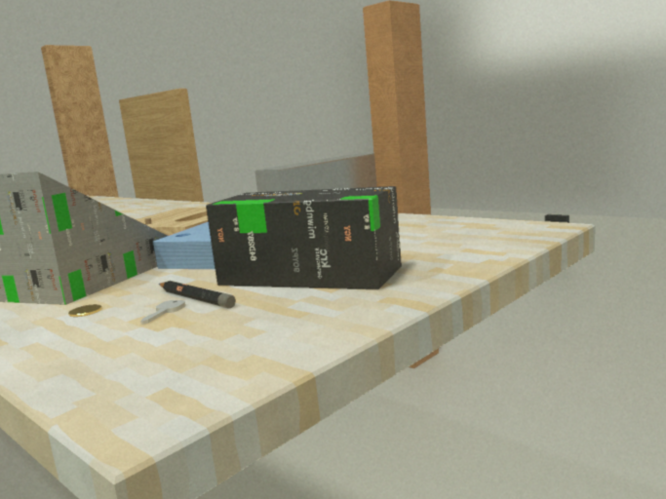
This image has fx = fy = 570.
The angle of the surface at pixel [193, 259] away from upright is 0 degrees.
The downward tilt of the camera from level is 13 degrees.
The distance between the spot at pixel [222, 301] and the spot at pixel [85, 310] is 116 mm.
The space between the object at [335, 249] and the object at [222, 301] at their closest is 26 mm.
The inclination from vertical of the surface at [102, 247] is 0 degrees.
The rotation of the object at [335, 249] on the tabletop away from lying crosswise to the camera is 22 degrees.
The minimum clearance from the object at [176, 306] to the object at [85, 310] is 50 mm.
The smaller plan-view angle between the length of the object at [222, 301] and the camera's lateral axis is 44 degrees.
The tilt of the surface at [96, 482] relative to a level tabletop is 90 degrees.
